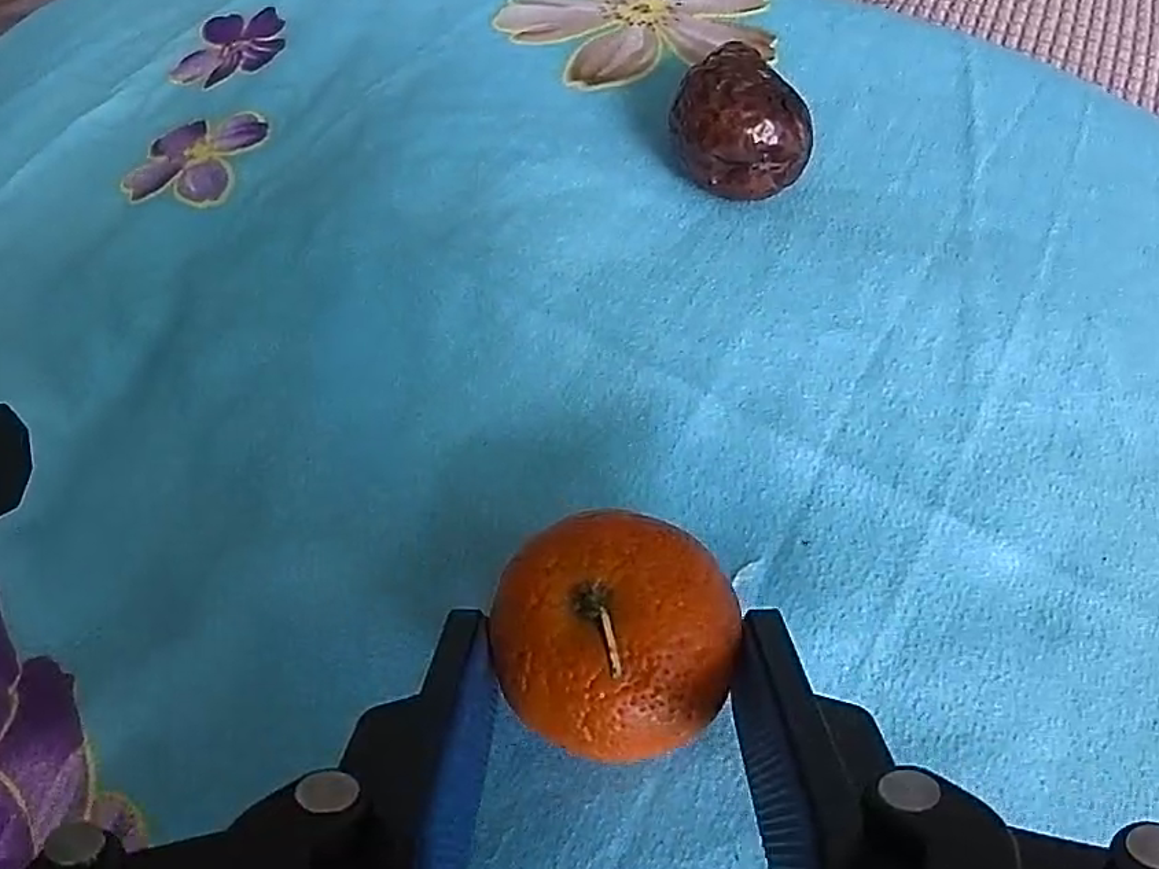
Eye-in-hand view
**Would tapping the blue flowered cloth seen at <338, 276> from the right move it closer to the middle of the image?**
no

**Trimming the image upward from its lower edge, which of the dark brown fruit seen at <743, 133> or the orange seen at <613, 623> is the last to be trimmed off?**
the dark brown fruit

